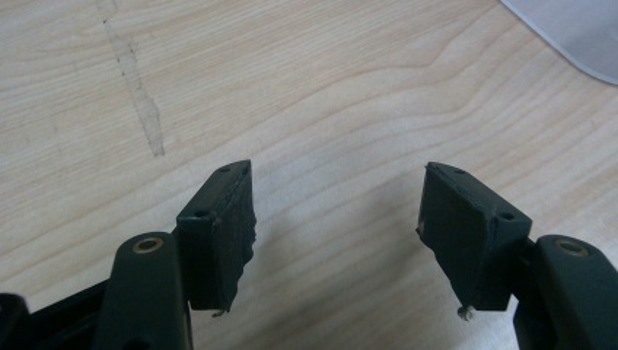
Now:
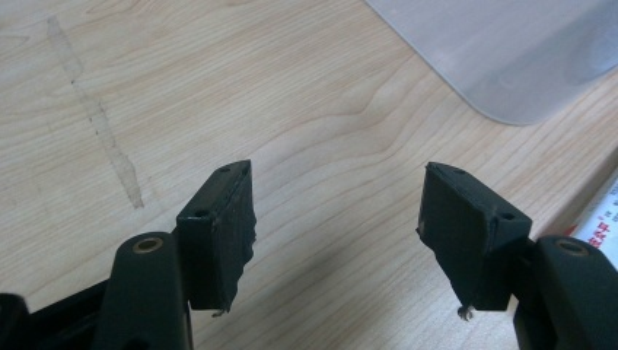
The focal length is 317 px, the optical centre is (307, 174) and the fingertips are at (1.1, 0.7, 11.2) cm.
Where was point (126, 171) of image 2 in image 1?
[149, 115]
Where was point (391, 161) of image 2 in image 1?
[465, 122]
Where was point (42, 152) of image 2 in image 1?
[64, 91]
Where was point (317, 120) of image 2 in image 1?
[374, 71]
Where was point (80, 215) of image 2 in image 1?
[95, 159]
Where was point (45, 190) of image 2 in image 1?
[62, 130]
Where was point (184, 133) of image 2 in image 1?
[218, 78]
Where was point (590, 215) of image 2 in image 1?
out of view
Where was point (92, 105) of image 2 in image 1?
[122, 46]
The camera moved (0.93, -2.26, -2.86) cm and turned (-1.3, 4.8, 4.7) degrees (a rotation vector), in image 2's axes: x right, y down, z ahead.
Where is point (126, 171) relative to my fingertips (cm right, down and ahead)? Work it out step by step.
Match in image 1: (149, 115)
Lens distortion: small
With the camera's turn undone = (149, 115) rotated by (1.3, -4.8, -4.7) degrees = (109, 119)
Shift in y = 119 − 171 = -52 px
Pixels from centre = 119 − 174 = -55 px
Depth = (focal length × move down − pixels from centre × move ahead) ÷ shift = (317 × (-2.26) − (-55) × (-2.86)) ÷ (-52) = (-716.42 − 157.3) ÷ (-52) = -873.72 ÷ (-52) = 16.8 cm
Right of the camera = (x − centre x) × depth ÷ focal length = (126 − 307) × 16.8 ÷ 317 = -9.6 cm
Down from the camera = (y − centre y) × depth ÷ focal length = (171 − 174) × 16.8 ÷ 317 = -0.2 cm
From the fingertips = (right, down, depth) − fingertips = (-9.6, -0.2, 16.8) − (1.1, 0.7, 11.2) = (-10.7, -0.9, 5.6) cm
Would closing now pinch that exact spot? no
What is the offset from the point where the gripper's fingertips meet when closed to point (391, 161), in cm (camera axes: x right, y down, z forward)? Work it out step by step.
Match in image 1: (465, 122)
Lens distortion: small
With the camera's turn undone = (465, 122) rotated by (1.3, -4.8, -4.7) degrees = (429, 105)
Shift in y = 105 − 161 = -56 px
Pixels from centre = 105 − 174 = -69 px
Depth = (focal length × move down − pixels from centre × move ahead) ÷ shift = (317 × (-2.26) − (-69) × (-2.86)) ÷ (-56) = (-716.42 − 197.34) ÷ (-56) = -913.76 ÷ (-56) = 16.3 cm
Right of the camera = (x − centre x) × depth ÷ focal length = (391 − 307) × 16.3 ÷ 317 = 4.3 cm
Down from the camera = (y − centre y) × depth ÷ focal length = (161 − 174) × 16.3 ÷ 317 = -0.7 cm
From the fingertips = (right, down, depth) − fingertips = (4.3, -0.7, 16.3) − (1.1, 0.7, 11.2) = (3.2, -1.4, 5.1) cm
Would closing now pinch that exact spot? no
